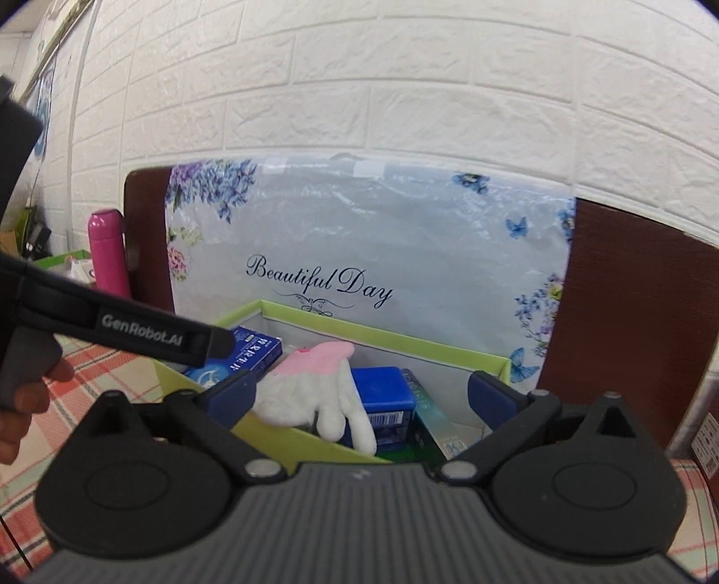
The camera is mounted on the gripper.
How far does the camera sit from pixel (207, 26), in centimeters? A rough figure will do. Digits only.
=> 33
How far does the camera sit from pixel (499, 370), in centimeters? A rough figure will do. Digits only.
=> 28
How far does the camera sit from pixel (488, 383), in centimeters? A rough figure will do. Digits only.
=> 11
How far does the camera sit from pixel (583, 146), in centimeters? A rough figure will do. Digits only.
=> 23
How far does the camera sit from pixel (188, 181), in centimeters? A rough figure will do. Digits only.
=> 38
